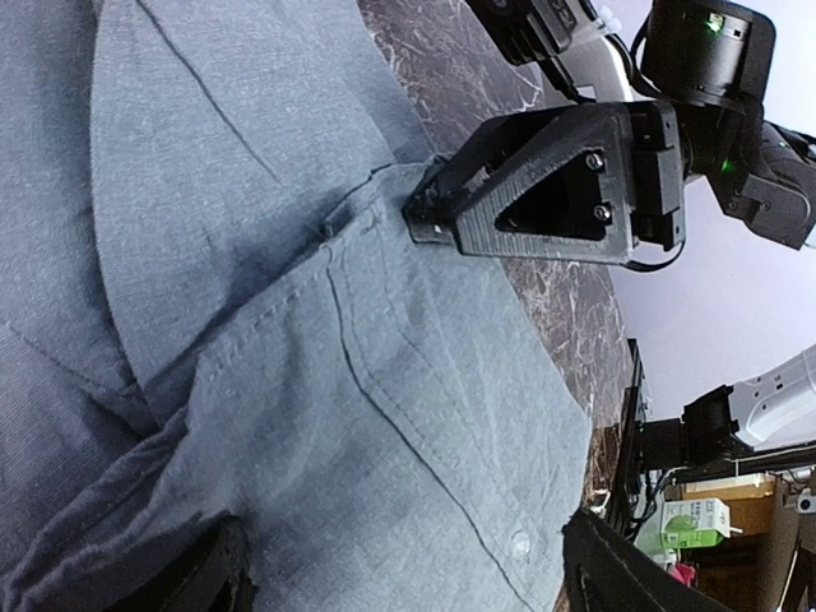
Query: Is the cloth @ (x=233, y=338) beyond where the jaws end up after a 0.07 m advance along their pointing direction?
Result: no
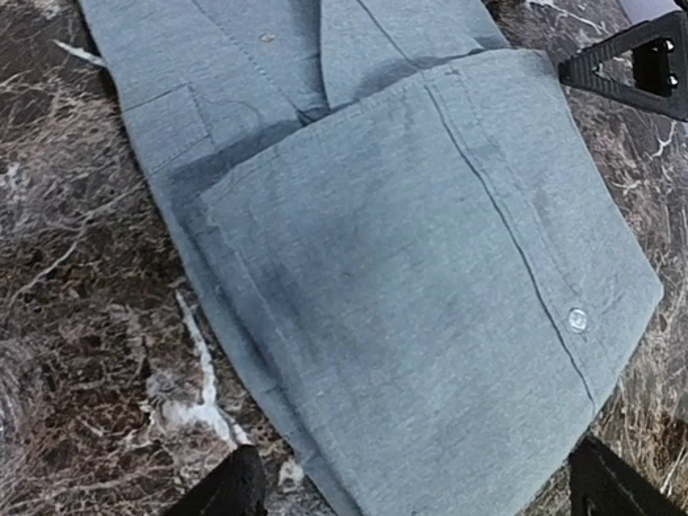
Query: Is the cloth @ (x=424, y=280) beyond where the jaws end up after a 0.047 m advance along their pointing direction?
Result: yes
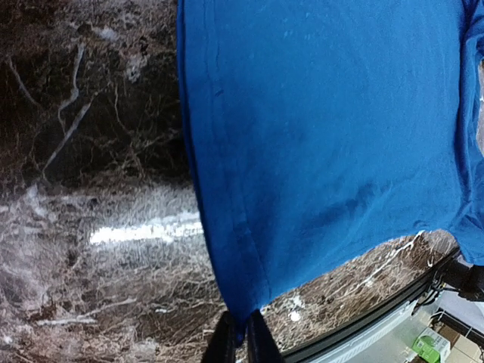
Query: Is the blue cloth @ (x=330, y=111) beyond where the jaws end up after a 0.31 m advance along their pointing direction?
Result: no
